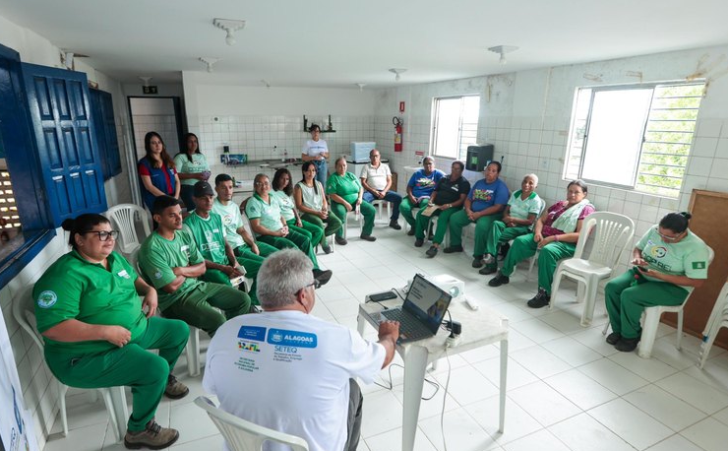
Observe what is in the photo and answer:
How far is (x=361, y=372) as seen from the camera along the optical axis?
1.33 meters

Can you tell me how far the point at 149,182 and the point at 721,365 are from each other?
5.21 meters

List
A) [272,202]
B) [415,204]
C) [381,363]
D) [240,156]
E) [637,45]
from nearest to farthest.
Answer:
1. [381,363]
2. [637,45]
3. [272,202]
4. [415,204]
5. [240,156]

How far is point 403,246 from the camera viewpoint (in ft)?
17.0

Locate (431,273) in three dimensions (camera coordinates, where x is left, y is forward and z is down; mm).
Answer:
(-731, 4292, 522)

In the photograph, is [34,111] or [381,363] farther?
[34,111]

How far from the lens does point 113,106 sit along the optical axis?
20.5ft

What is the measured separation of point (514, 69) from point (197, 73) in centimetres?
436

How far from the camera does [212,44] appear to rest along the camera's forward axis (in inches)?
129

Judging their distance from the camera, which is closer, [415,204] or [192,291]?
[192,291]

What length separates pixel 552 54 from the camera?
11.4ft

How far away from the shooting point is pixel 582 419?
7.44 ft

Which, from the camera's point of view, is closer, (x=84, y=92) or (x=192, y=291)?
(x=192, y=291)

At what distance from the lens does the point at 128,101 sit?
764cm

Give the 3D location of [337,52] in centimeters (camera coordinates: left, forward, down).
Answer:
(24, 355, -158)

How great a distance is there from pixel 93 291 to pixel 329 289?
227 cm

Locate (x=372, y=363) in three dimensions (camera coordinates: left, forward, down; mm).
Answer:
(-27, 1386, 490)

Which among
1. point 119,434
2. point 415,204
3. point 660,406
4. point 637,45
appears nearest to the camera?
point 119,434

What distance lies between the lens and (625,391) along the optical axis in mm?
2516

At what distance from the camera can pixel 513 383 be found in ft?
8.39

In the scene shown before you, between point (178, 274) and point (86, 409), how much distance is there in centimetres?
90

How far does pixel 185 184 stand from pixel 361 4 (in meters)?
3.53

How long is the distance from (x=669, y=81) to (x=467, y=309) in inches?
114
